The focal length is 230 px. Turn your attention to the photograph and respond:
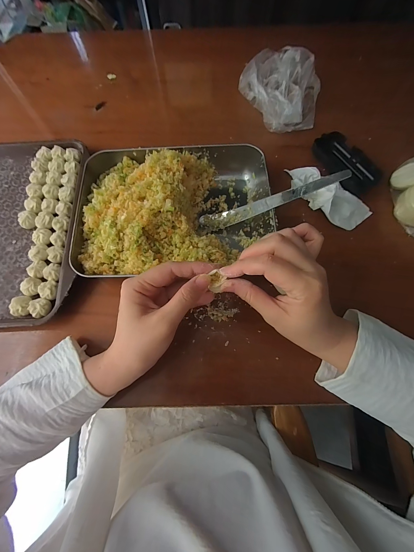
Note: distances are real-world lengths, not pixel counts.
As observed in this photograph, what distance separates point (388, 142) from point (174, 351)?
0.480m

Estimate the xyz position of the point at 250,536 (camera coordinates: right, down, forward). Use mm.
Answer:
(40, 239, 213)

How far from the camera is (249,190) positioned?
0.359 metres

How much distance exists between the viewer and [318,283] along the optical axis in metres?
0.194

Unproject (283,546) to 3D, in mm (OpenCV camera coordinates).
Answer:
(65, 231, 198)

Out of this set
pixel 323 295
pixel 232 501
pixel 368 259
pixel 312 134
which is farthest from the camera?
pixel 312 134

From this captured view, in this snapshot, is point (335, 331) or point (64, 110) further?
point (64, 110)

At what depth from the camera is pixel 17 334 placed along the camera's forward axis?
29.8cm

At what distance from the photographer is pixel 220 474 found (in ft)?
0.939

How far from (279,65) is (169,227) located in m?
0.392

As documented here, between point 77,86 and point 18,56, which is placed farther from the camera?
point 18,56

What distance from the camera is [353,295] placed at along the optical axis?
12.54 inches

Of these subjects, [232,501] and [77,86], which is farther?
[77,86]

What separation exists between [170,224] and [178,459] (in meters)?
0.331

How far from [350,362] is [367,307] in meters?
0.125

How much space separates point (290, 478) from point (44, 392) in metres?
0.285

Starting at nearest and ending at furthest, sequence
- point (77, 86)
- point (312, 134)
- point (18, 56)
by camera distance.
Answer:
point (312, 134) → point (77, 86) → point (18, 56)

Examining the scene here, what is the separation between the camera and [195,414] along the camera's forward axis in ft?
1.399

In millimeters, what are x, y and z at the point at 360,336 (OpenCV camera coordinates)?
(153, 60, 232)

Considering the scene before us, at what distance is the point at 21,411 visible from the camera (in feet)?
0.695

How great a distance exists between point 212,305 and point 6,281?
0.283m

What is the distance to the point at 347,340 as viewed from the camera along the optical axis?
0.757 ft

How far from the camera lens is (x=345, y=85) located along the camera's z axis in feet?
1.466
